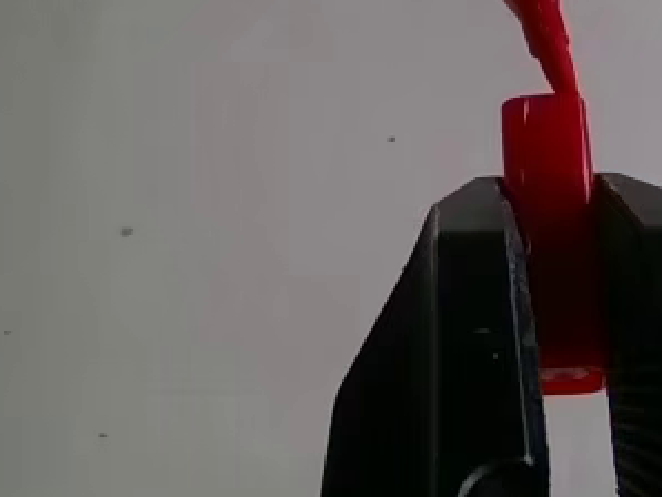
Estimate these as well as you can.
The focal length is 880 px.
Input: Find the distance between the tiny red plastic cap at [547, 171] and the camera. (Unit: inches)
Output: 3.7in.
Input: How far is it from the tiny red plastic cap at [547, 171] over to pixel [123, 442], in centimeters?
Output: 11.1cm.
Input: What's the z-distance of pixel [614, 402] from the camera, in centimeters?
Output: 8.5cm.
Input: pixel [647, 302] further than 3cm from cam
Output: Yes.
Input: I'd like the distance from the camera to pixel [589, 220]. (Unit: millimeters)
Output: 90mm.
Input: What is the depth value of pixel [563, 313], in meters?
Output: 0.088m.
